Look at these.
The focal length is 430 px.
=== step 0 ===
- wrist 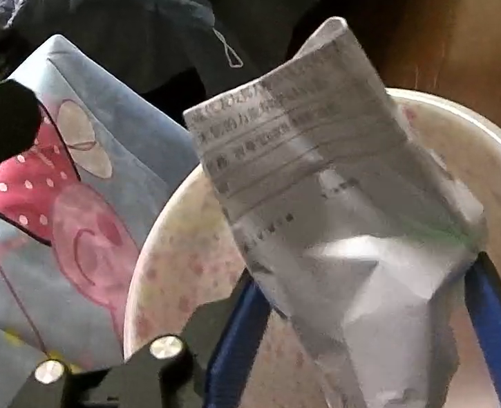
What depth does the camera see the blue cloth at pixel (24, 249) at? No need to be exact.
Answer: ~216 mm
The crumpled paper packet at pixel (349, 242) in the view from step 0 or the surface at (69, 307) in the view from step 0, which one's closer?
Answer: the crumpled paper packet at pixel (349, 242) in the view from step 0
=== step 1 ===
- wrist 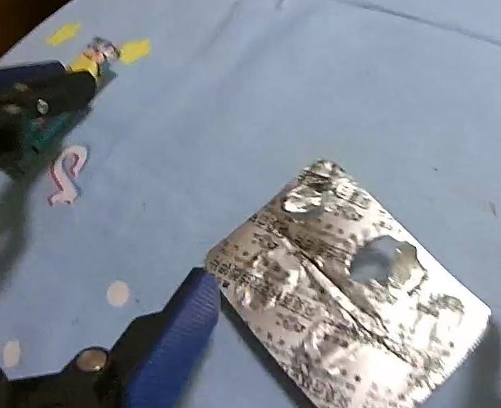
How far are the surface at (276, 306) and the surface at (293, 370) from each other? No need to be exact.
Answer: ~20 mm
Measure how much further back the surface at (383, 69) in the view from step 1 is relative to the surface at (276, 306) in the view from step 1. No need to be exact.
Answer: ~56 mm
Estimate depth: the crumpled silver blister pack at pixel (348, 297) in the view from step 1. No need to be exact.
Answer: ~122 mm
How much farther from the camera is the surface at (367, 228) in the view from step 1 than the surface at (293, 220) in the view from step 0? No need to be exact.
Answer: 28 mm
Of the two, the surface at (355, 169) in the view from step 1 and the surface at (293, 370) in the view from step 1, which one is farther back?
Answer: the surface at (355, 169) in the view from step 1
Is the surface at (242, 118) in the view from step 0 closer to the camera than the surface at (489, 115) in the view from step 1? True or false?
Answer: true
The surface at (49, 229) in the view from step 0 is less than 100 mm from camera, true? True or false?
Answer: false
